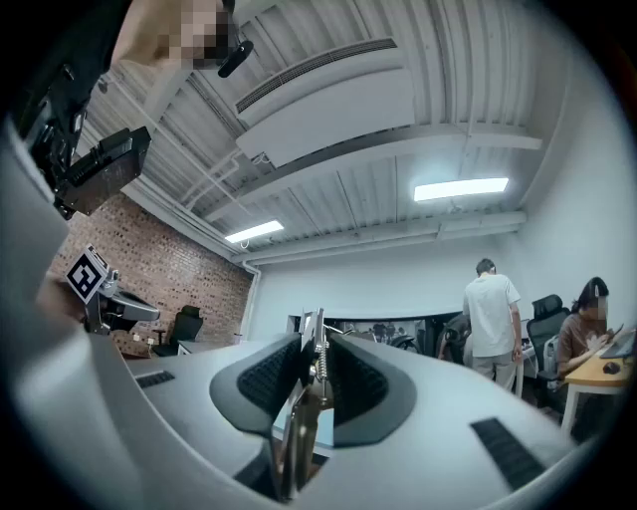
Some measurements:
How far from the point at [320, 122] is the point at [233, 180]? Measure in centimetres. No need to be exact.
Answer: 144 centimeters
Work out how far the point at [320, 122] is from the camera's viewpoint. Measure in centimetres. No need to be exact.
Answer: 96 centimeters
Could you work out the distance between the point at [315, 178] and the point at [379, 315]? Measure in centimetres. No need to be exact.
Answer: 218 centimeters
Say the depth of the point at [379, 315]. Measure in centimetres. No need to be exact.
Answer: 215 centimeters
Work out how far the point at [352, 253] is from the camera's viewpoint. Measure in centimetres. No need to be exact.
Answer: 275 centimeters
What distance separates the point at [239, 272] from the camera? Measure in centimetres. No need to be exact.
Answer: 310 centimeters
how far away is the point at [315, 178] from the camera in this shot
Measure in centimetres. No need to be exact.
Answer: 178 centimeters
